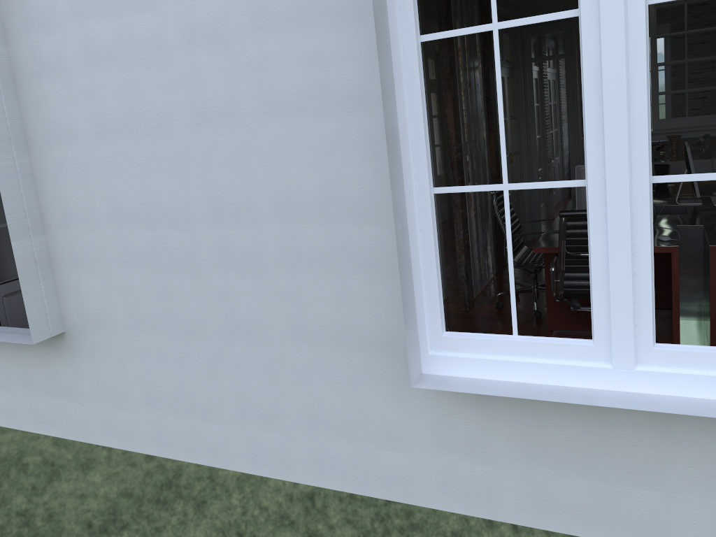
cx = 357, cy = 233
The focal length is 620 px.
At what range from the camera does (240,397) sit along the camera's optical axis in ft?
10.1

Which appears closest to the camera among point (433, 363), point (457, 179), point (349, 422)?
point (433, 363)

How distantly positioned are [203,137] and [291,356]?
3.59ft

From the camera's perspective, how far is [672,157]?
6977 mm

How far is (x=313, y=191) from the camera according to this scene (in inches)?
104

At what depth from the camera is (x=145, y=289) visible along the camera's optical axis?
3.21m

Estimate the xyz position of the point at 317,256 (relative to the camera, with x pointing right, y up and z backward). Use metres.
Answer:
(-0.18, -0.10, -2.71)

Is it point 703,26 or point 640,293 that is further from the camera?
point 703,26

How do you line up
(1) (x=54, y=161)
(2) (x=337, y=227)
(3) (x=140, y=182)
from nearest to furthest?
(2) (x=337, y=227) → (3) (x=140, y=182) → (1) (x=54, y=161)

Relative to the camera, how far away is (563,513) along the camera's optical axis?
8.07 ft

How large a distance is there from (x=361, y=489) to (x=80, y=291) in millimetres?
1864

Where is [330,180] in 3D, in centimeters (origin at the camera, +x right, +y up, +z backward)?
(-12, 23, -260)

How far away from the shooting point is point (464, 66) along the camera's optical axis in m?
5.42

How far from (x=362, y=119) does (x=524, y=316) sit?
3.05 meters

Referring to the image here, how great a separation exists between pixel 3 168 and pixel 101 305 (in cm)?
87

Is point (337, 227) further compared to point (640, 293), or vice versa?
point (337, 227)

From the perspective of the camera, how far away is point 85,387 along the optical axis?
3585mm

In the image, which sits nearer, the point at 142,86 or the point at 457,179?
the point at 142,86

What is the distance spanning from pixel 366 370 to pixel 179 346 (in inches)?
42.0

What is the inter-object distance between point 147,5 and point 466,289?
340 cm

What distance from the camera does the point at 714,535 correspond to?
2224 mm

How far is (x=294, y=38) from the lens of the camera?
2532mm

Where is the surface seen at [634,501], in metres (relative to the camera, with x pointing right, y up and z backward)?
(1.04, -1.01, -2.33)
